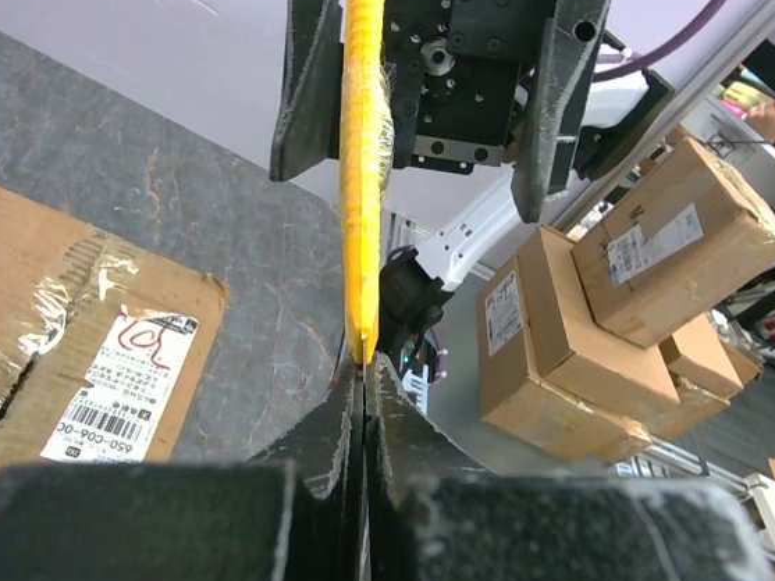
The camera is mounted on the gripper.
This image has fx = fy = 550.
**In this wrist-cam shot, is the box near (16, 303) on the left or the right side of the fingers?**
left

**Along the approach vector, what's the offset from the TCP to the box near (16, 303) in centimetres?**
12.7

